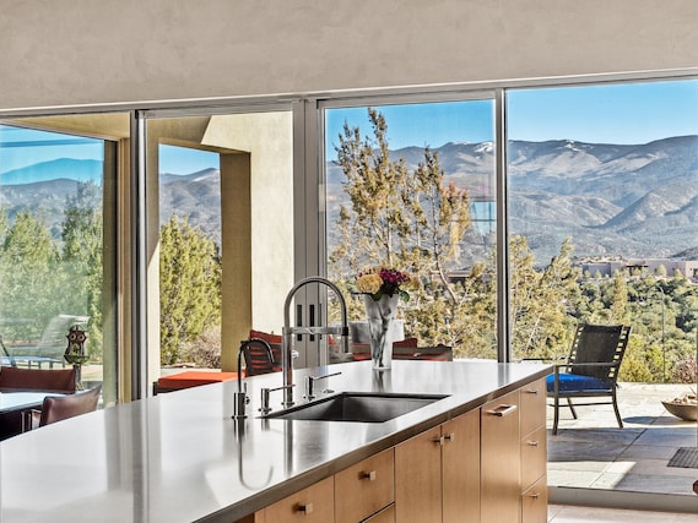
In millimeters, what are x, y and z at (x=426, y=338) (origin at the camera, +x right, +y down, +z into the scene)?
(452, 452, 6136)

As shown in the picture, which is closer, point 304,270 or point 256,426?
point 256,426

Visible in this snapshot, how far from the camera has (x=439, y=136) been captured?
6.11 meters

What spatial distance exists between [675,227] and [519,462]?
7.03 feet

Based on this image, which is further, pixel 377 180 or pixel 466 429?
pixel 377 180

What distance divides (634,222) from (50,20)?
388 centimetres

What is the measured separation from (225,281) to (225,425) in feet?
11.9

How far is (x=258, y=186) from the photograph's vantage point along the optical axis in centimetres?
646

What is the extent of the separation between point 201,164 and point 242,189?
12.4 inches

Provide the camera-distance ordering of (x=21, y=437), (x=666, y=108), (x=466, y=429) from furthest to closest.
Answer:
(x=666, y=108) → (x=466, y=429) → (x=21, y=437)

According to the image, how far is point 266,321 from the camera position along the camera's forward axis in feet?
21.1

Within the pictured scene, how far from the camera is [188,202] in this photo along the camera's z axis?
259 inches

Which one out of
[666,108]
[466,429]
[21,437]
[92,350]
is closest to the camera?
[21,437]

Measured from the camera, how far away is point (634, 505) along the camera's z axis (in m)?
5.68

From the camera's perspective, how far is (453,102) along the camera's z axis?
240 inches

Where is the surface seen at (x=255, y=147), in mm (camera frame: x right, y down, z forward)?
(-574, -702, 6467)

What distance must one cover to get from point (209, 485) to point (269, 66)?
449 centimetres

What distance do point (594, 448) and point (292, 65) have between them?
2.83 m

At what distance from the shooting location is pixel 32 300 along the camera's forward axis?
697cm

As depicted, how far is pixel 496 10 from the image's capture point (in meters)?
5.88

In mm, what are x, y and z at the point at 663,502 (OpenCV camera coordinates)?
(1693, 1303, 5644)

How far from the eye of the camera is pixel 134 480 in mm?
2192

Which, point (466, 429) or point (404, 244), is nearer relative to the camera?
point (466, 429)
